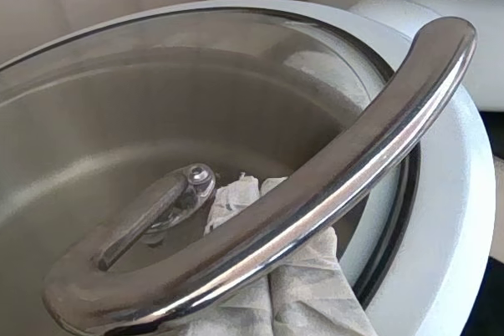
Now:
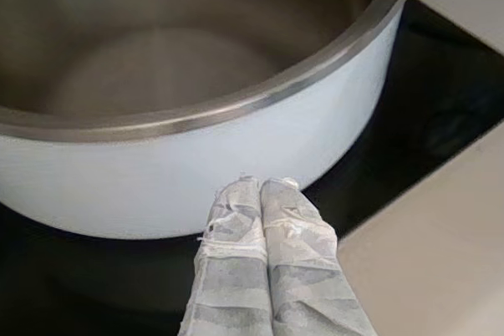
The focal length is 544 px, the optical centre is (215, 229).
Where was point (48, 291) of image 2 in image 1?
out of view
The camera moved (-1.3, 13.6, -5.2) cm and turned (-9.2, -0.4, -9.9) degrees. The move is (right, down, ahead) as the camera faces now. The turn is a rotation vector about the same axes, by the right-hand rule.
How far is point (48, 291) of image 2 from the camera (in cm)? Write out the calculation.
Same point in image 1: out of view, so can't triangulate
Depth ≈ 31.6 cm
